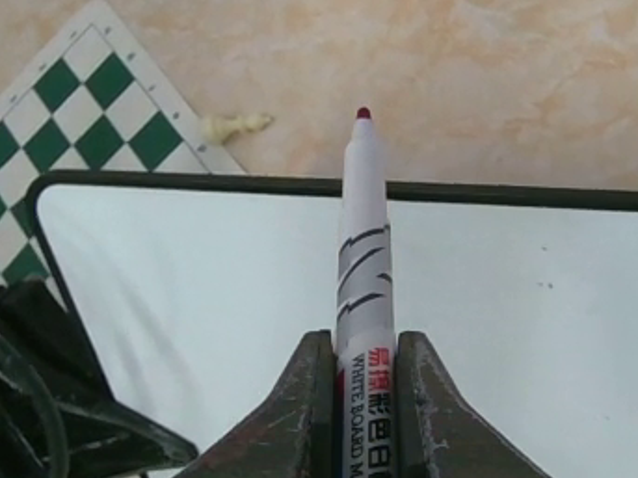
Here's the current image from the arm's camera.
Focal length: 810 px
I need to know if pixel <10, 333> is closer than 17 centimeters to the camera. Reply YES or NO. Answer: NO
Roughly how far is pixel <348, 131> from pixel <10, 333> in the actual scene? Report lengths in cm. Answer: ~25.6 centimeters
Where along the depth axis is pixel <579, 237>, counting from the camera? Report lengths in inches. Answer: ~9.9 inches
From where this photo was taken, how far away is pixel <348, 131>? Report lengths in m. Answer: ~0.556 meters
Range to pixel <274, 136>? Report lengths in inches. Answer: ~22.8 inches
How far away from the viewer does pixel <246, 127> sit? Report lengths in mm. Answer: ~586 millimeters
